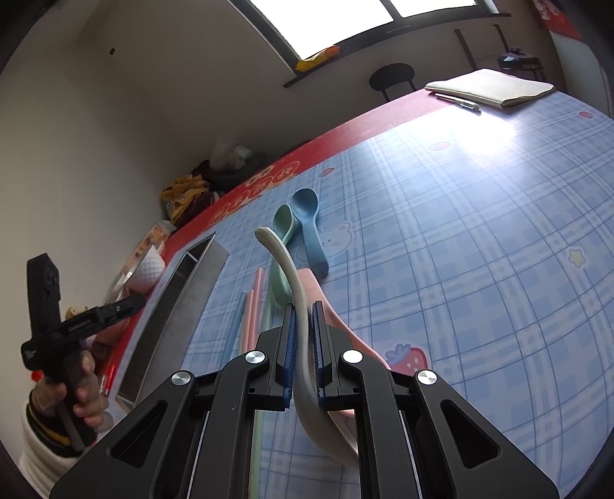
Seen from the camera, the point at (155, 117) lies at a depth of 1114 millimeters.
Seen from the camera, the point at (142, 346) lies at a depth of 260 millimeters.
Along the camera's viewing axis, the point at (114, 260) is 766 millimeters out.
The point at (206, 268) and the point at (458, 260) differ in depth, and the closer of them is the point at (458, 260).
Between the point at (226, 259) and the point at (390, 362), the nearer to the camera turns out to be the point at (390, 362).
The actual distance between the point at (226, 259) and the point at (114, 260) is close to 790 millimeters.
